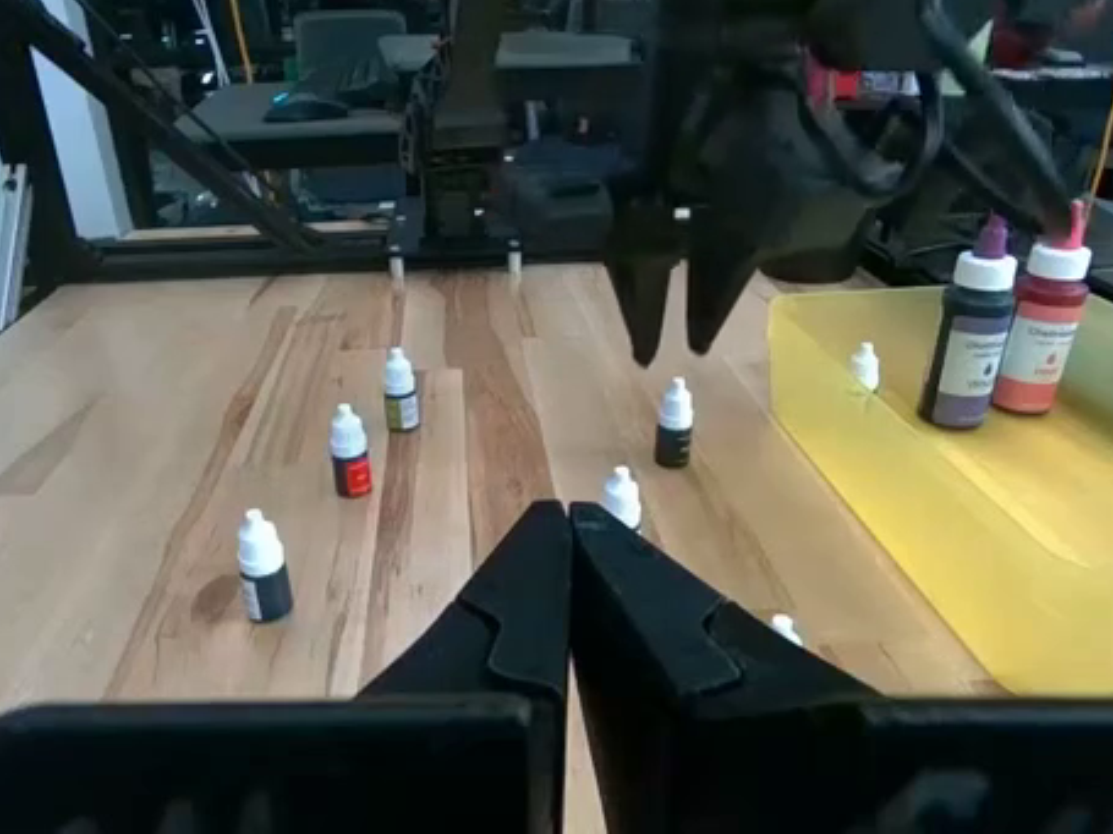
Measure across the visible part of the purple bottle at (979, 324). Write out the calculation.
True size ≈ 3.6 cm
Edge pixels: (943, 315), (1007, 331)
Apparent size = sqrt((1007 - 943)^2 + (331 - 315)^2) = 66 px
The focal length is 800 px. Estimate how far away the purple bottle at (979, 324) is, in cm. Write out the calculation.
Distance = focal length * true size / apparent size = 800 * 3.6 / 66 = 43.6 cm
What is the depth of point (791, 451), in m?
0.431
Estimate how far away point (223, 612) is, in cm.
33.2
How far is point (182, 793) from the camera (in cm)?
3.6
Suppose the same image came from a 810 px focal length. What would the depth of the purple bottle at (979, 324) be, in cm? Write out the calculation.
Distance = focal length * true size / apparent size = 810 * 3.6 / 66 = 44.2 cm
